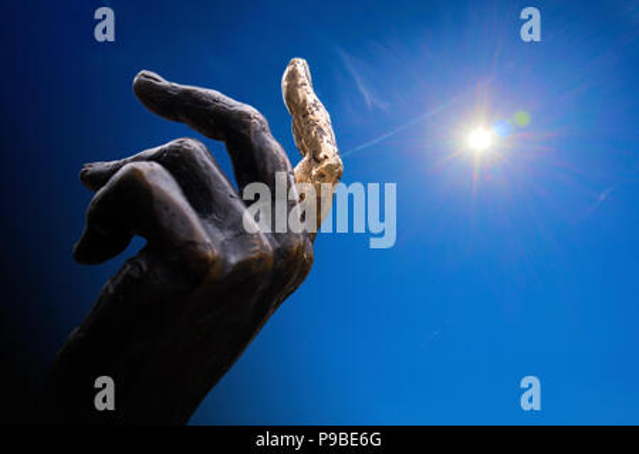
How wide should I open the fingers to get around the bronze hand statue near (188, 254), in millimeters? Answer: approx. 137 mm
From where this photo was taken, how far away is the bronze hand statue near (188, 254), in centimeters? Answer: approx. 34.1 cm
